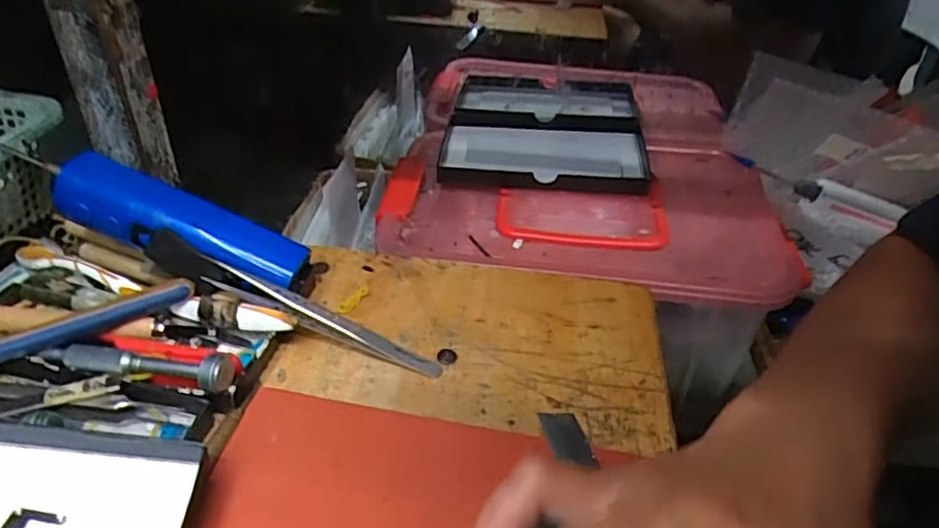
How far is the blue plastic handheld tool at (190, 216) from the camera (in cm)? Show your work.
Edge pixels: (56, 174), (300, 280)
Physical size across the view ≈ 14.3 cm
Size in pixels = √((300 − 56)² + (280 − 174)²) = 266 px
Focal length ≈ 620 px
Distance = focal length × physical size / size in pixels = 620 × 14.3 / 266 = 33.3 cm
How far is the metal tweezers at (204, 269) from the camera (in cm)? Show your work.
Edge pixels: (149, 236), (438, 377)
Physical size across the view ≈ 16.8 cm
Size in pixels = √((438 − 149)² + (377 − 236)²) = 322 px
Distance = focal length × physical size / size in pixels = 620 × 16.8 / 322 = 32.3 cm
